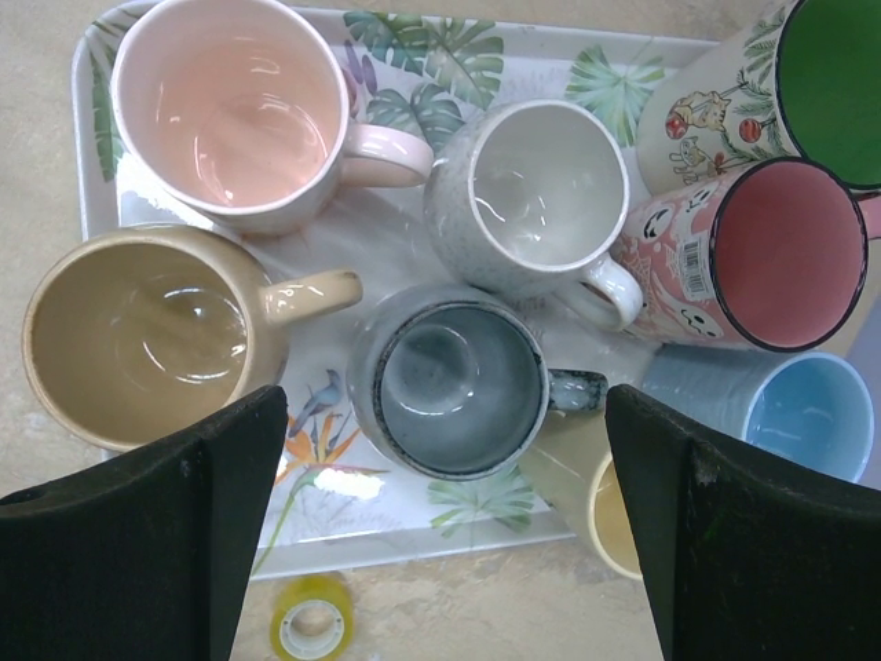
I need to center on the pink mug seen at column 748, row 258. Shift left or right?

right

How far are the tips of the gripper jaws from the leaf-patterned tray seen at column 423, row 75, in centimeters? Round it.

23 centimeters

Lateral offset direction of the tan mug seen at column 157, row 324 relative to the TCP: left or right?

left

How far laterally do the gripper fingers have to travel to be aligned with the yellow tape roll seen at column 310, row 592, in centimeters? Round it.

left 8 centimeters

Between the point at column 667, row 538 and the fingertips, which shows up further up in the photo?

the fingertips

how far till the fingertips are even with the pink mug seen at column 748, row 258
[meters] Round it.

0.14 meters

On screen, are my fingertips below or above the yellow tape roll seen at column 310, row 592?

above

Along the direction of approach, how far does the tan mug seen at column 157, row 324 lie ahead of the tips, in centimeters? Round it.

9 centimeters

